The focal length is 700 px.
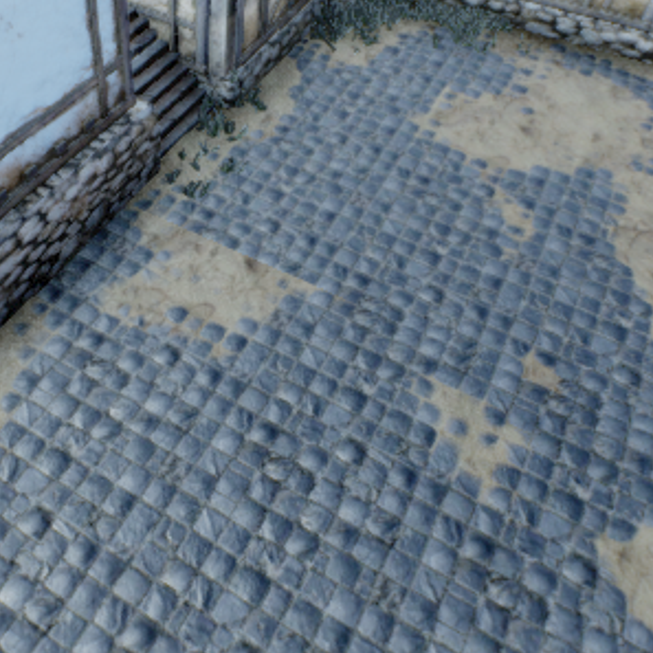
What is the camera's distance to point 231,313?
292 inches

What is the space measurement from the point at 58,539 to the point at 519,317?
5.14 metres

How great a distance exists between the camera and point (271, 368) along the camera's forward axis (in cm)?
706

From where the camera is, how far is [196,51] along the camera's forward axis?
30.0ft

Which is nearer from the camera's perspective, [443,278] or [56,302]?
[56,302]

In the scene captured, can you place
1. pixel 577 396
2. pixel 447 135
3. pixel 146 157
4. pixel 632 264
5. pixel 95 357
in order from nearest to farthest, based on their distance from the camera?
pixel 95 357
pixel 577 396
pixel 146 157
pixel 632 264
pixel 447 135

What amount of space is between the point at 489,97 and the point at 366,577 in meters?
7.30

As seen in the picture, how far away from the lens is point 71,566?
5594mm

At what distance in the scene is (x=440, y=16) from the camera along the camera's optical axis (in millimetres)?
11750

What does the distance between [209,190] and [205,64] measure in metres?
2.03

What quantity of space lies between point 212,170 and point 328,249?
1927 millimetres

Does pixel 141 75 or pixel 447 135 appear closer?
pixel 141 75

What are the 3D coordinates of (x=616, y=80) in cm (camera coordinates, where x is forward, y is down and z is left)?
(1120, -376, -425)

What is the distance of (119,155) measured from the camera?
24.7ft

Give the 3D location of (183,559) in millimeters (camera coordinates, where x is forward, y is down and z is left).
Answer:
(5793, 1873, 1199)

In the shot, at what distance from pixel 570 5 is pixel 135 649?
11028mm

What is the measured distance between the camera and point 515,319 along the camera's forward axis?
26.0 ft

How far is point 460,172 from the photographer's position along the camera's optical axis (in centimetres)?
937

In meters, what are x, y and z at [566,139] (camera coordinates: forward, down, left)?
(10.09, -2.59, -3.16)

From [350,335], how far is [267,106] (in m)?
3.96

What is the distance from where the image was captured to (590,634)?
6048mm

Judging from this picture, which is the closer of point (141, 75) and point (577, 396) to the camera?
point (577, 396)

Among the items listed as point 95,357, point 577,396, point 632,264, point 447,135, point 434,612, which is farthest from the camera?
point 447,135
